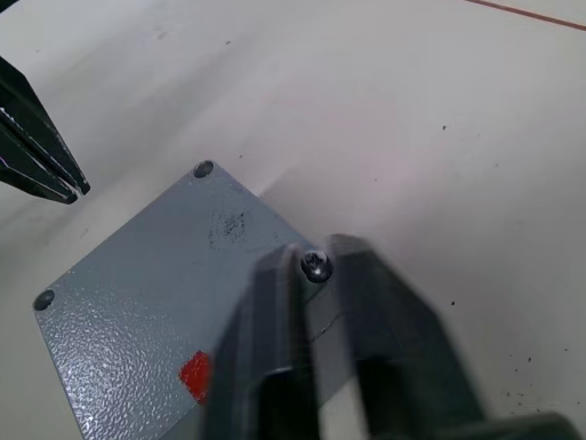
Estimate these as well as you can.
Question: Looking at this photo, is point (173, 325) farther from the camera than point (553, 261)?
Answer: No

Question: Tell me how far into the scene point (99, 88) sits, measured from the camera. (in inches) Round it.
Answer: 11 inches

Question: point (160, 401) or point (407, 215) nearer to camera
Answer: Point (160, 401)

Question: Less than 8.2 inches from the camera: is that where point (208, 238) is?
Answer: Yes

Question: From where this photo was taken, how far away is point (481, 295) (inches)? Round it.
Answer: 6 inches

Question: Judging from the image, how far is point (160, 401) from point (99, 88) (inches)? Round it.
Answer: 9 inches

